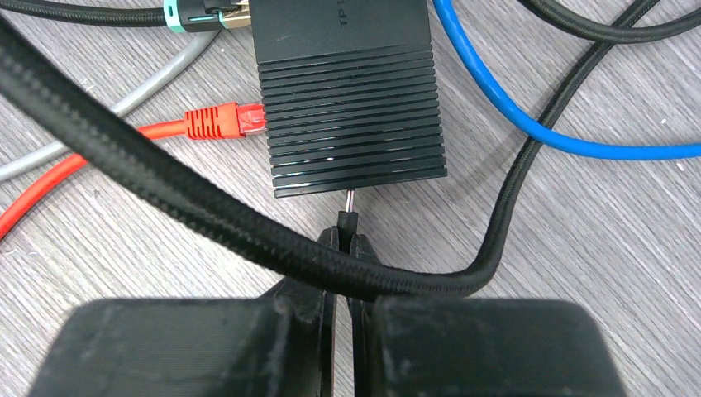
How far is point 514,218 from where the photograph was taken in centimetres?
16.1

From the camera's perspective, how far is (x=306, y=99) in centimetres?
13.2

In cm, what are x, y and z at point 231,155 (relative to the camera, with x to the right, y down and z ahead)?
(-5.4, -2.0, 16.0)

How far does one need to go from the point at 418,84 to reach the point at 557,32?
0.262 feet

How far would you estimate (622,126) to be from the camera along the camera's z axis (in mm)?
160

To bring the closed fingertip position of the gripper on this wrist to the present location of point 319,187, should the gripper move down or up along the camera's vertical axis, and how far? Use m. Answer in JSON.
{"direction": "up", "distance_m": 0.021}

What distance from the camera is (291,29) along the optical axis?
13.0cm

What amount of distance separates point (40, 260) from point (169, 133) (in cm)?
8.6

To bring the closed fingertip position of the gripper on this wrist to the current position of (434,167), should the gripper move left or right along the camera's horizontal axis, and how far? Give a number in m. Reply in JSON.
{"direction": "right", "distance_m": 0.033}

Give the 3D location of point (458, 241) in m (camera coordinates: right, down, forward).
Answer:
(0.048, 0.019, 0.162)

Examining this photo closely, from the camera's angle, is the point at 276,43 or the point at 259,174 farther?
the point at 259,174

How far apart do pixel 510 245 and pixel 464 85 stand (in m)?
0.075

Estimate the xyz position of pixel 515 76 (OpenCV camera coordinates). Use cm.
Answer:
(7.3, -5.5, 15.9)

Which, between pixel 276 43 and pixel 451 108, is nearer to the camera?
pixel 276 43

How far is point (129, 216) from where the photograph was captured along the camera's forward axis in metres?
0.161

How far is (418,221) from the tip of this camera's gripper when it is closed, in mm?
36

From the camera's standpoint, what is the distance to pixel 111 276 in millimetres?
162

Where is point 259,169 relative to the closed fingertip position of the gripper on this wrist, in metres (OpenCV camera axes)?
(-0.039, -0.031, 0.011)

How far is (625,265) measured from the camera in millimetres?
162

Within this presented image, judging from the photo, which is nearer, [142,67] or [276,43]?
[276,43]

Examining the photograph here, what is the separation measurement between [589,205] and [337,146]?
119 mm

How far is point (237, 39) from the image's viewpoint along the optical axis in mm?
159

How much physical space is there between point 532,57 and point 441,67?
0.135ft

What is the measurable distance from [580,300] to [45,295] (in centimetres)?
24.6

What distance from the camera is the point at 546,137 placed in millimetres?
144
